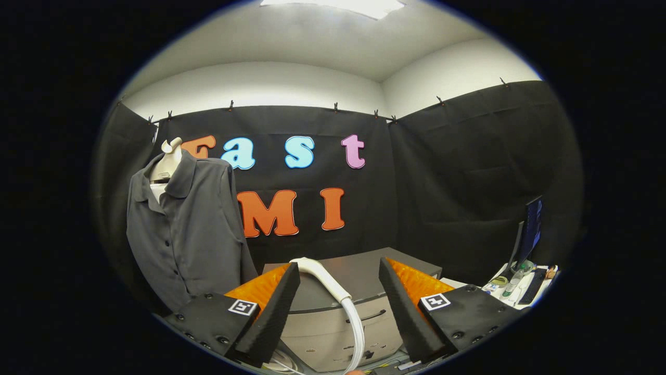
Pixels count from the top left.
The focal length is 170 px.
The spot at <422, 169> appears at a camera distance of 115.0 centimetres.
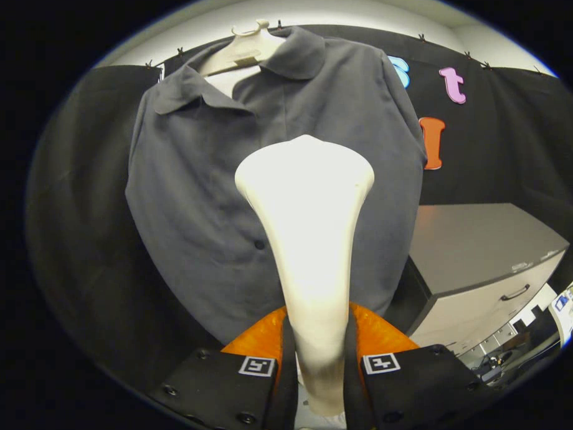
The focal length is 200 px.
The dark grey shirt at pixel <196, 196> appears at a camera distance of 25.8 centimetres.
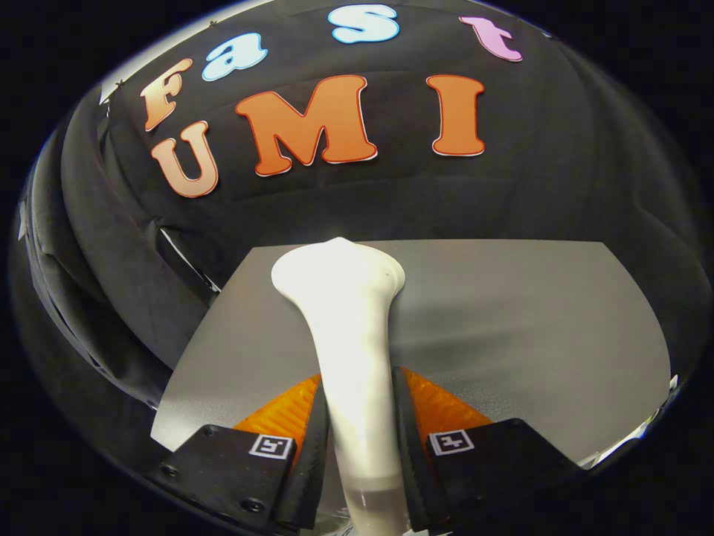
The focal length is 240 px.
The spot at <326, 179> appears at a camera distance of 65.6 centimetres.
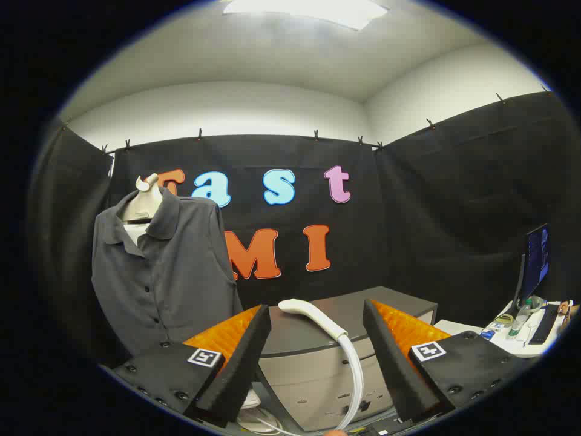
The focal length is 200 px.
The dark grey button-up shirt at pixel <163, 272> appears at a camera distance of 38.2 centimetres.
